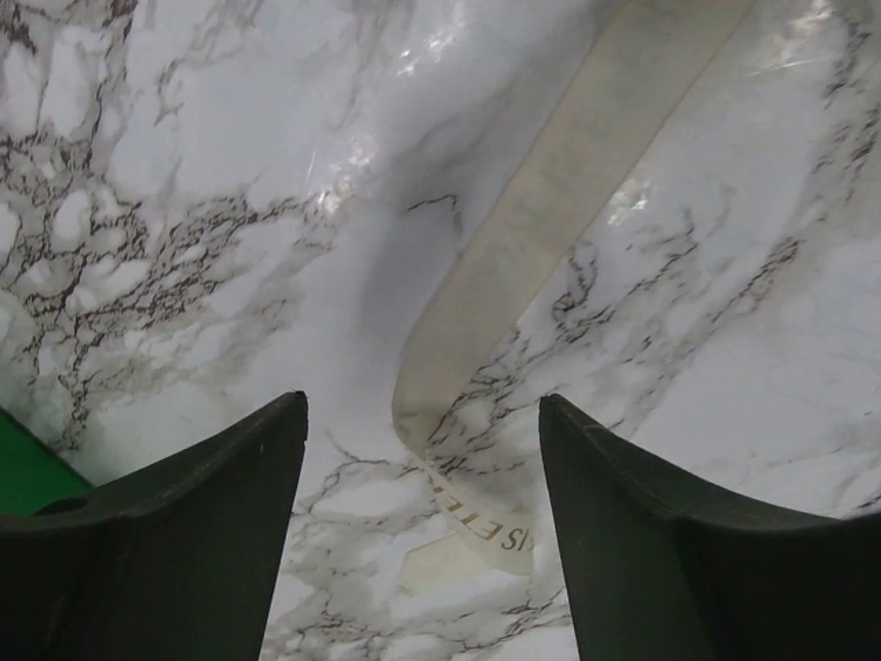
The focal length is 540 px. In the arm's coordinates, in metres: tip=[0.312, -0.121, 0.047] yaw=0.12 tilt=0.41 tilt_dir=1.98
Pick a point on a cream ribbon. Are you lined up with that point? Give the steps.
Cream ribbon: pixel (658, 44)
Spot straight below the gripper: (437, 346)
Offset right in the image ≈ 0.055 m
Offset up in the image ≈ 0.088 m
Image right, in the arm's axes = (cos(yaw), sin(yaw)) = (cos(0.12), sin(0.12)) = (0.993, 0.120)
Image up, in the arm's axes = (-sin(yaw), cos(yaw)) = (-0.120, 0.993)
Move = offset right * image right + offset up * image up = 0.055 * (0.993, 0.120) + 0.088 * (-0.120, 0.993) = (0.044, 0.094) m
New position = tip + move = (0.312, -0.121) + (0.044, 0.094) = (0.356, -0.027) m
Distance to move = sqrt(0.044^2 + 0.094^2) = 0.104 m
Lined up (within 0.02 m)? 0.104 >= 0.02, so no
